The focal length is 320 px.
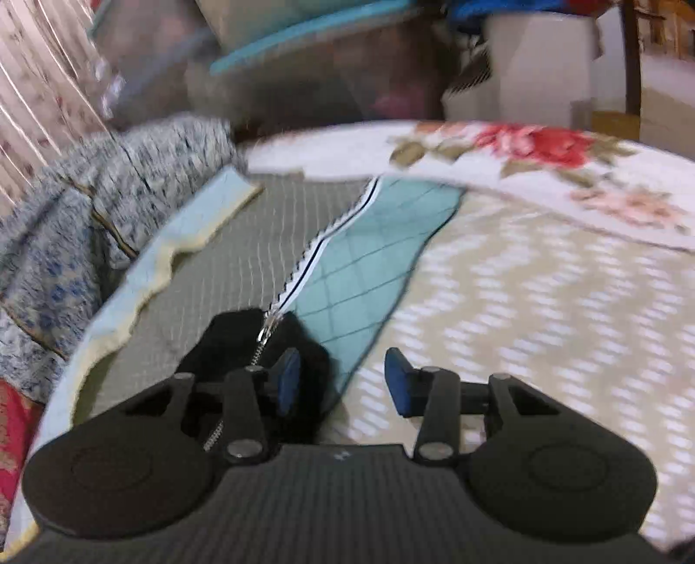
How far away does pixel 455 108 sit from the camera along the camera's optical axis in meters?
0.373

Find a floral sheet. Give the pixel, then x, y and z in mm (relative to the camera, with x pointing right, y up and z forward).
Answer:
(521, 152), at (179, 124, 264)

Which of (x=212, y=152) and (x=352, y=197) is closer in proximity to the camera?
(x=352, y=197)

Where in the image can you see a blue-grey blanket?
(65, 239)

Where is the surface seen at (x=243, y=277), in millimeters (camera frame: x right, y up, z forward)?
(-88, 1, 292)

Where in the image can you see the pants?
(234,342)

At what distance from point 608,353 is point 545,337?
4.2cm

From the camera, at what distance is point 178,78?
0.551m

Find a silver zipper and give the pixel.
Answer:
[265, 334]

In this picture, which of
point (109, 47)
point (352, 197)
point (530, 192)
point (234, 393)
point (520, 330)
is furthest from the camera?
point (109, 47)

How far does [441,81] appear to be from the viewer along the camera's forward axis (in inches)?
14.08

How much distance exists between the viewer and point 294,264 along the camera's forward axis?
271 millimetres

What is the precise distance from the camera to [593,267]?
0.163 metres

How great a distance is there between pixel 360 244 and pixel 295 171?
17.4 cm

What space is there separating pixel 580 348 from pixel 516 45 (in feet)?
1.047

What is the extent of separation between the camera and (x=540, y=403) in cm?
6.9

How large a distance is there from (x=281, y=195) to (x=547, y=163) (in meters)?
0.281

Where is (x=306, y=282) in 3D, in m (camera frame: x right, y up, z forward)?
(-0.025, -0.003, 0.252)

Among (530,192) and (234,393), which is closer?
(234,393)

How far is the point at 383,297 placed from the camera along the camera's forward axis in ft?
0.703

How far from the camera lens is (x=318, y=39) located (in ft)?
1.123
